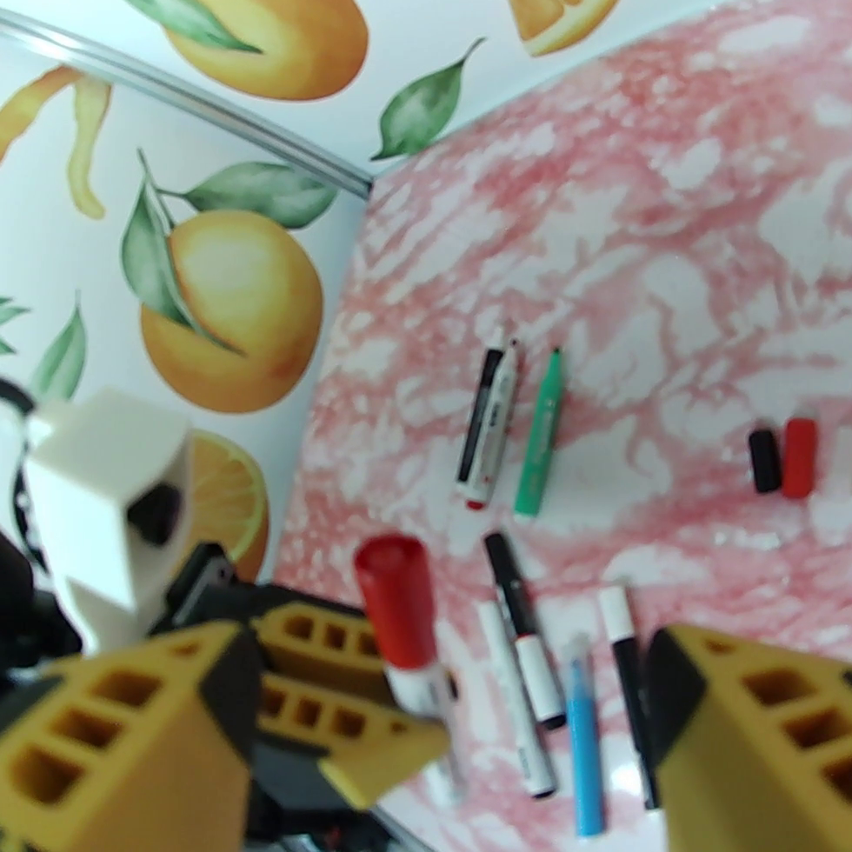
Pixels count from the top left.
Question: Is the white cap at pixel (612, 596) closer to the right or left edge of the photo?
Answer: right

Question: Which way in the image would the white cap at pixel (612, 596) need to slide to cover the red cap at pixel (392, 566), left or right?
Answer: left

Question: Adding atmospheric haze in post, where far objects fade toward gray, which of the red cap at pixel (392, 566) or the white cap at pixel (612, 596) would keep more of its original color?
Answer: the red cap

